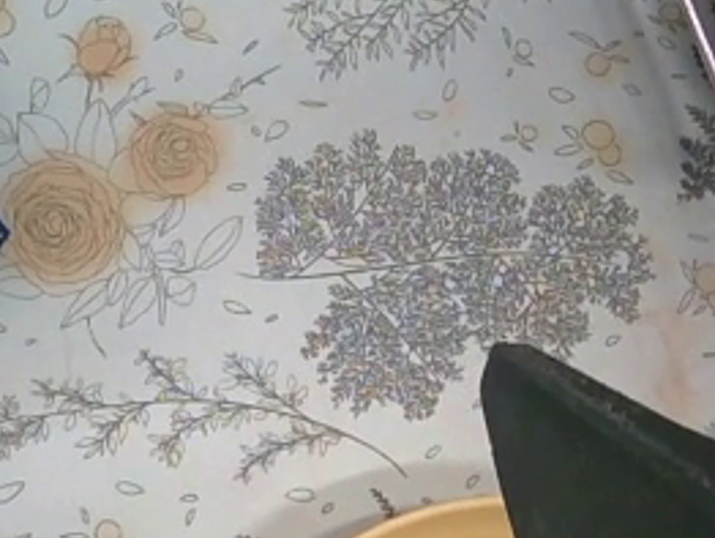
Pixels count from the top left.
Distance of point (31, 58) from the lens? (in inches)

roughly 12in

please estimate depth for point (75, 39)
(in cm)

roughly 32cm

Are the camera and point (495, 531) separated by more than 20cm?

yes

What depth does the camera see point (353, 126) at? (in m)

roughly 0.34m

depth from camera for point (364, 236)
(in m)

roughly 0.34m

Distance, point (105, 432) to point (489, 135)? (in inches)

roughly 6in

